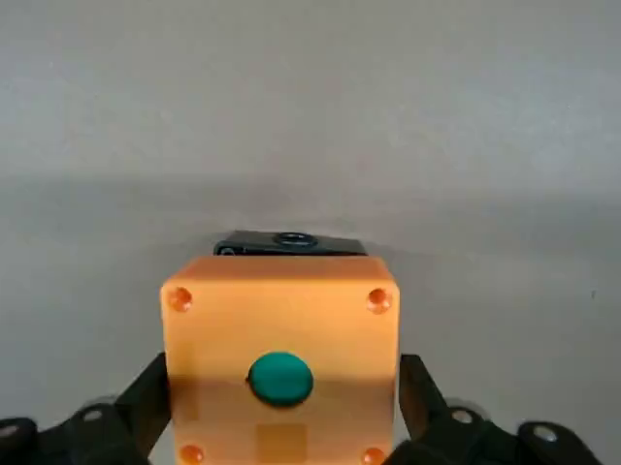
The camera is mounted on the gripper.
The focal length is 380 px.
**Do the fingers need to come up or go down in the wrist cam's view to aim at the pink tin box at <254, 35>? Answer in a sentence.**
This image doesn't seem to have a pink tin box in it.

**Can you tell me the distance from the gripper's fingers to the orange button box at <280, 358>? Tell me briefly.**
0.036 meters.

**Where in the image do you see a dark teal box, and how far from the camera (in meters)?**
I'd need a view that shows the dark teal box, and this one doesn't.

